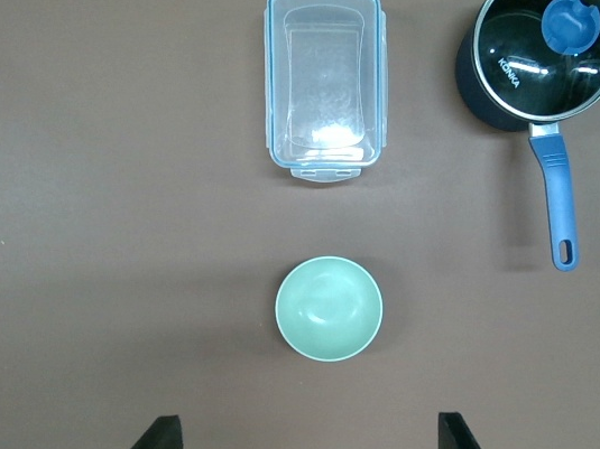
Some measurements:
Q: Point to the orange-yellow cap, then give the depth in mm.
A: No orange-yellow cap in view, so I can't say.
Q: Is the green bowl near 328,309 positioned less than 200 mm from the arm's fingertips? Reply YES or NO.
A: NO
